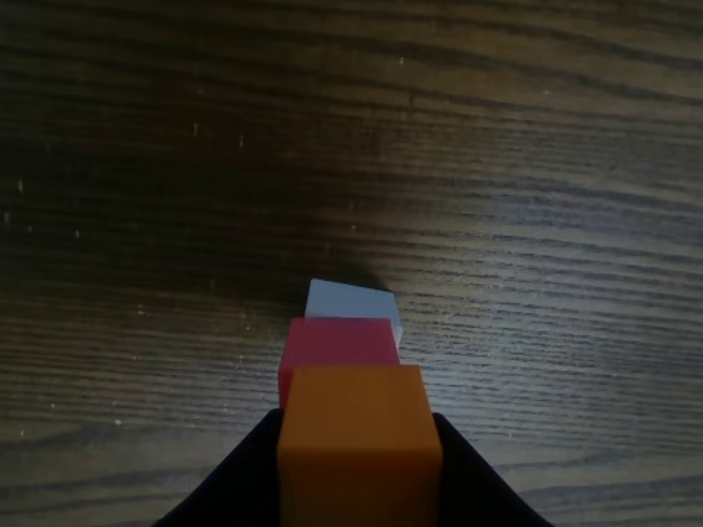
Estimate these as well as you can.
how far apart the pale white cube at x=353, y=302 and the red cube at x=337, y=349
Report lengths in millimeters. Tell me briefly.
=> Around 31 millimeters.
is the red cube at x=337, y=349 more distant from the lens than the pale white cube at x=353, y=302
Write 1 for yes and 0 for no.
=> 0
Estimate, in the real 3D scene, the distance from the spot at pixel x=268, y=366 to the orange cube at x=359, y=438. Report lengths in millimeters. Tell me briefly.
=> About 81 millimeters, straight-line.
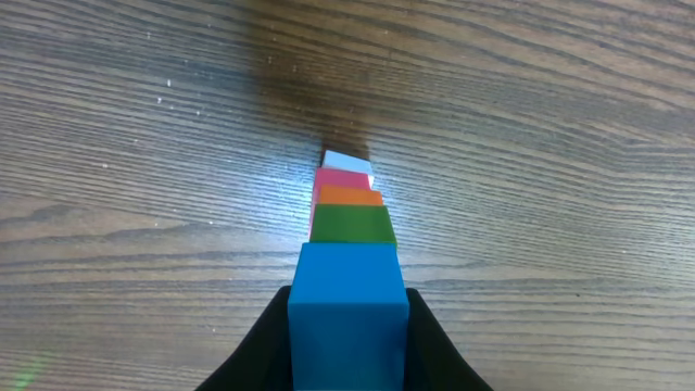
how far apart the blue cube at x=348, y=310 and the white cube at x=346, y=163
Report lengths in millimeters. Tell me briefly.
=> Around 125 millimeters.
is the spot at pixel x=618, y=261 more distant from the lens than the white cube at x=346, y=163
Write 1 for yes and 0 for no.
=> 1
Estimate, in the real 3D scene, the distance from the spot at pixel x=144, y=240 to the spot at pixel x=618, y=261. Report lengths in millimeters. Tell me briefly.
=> About 300 millimeters, straight-line.
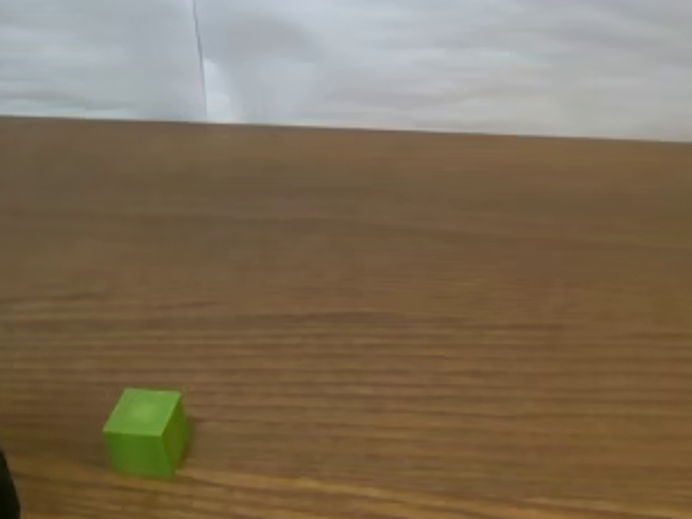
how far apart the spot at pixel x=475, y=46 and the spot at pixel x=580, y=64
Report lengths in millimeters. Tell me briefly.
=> Around 87 millimeters.
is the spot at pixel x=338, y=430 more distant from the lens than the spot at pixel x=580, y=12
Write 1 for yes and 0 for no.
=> 0
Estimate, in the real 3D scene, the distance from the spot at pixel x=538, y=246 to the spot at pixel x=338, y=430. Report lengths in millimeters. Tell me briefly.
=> About 205 millimeters, straight-line.
